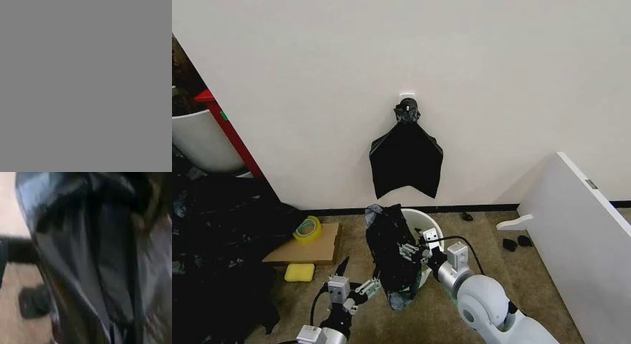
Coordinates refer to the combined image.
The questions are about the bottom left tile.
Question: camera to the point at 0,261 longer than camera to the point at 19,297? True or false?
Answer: False.

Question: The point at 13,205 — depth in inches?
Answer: About 21.8 in.

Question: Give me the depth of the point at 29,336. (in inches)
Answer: About 20.7 in.

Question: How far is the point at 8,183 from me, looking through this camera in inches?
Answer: About 20.9 in.

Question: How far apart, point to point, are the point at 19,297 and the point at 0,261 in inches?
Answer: About 18.2 in.

